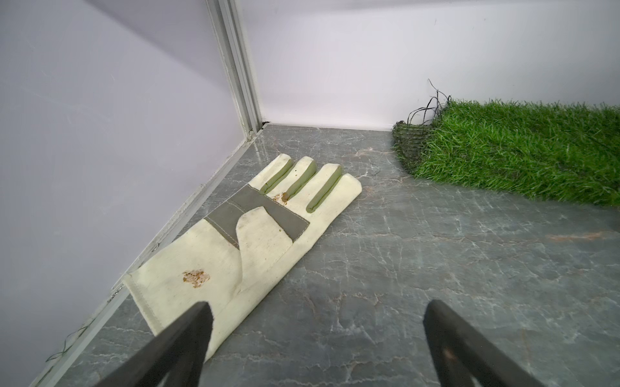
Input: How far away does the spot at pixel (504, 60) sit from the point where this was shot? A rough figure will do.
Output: 33 cm.
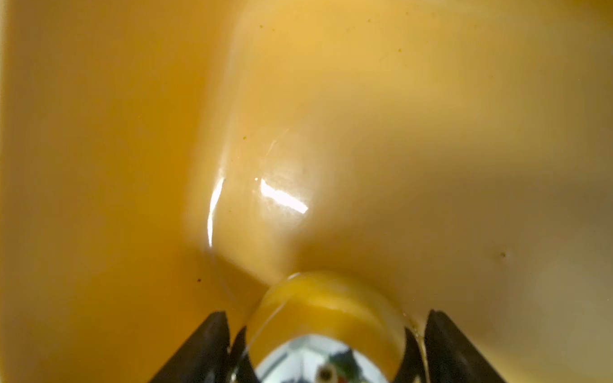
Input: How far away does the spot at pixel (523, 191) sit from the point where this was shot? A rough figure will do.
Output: 10 cm.
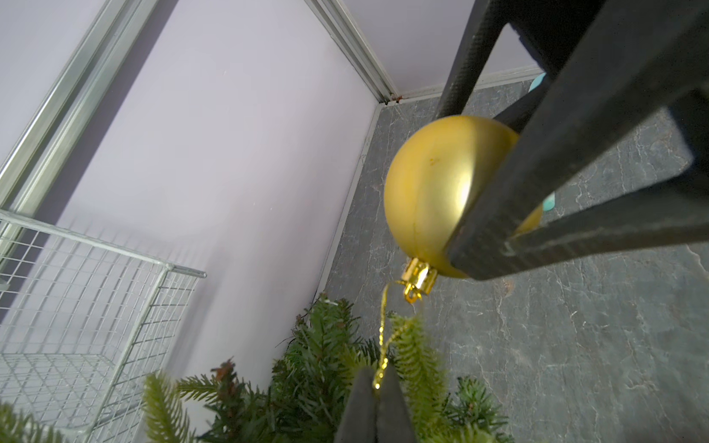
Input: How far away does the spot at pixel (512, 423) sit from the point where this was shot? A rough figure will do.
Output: 31 cm.
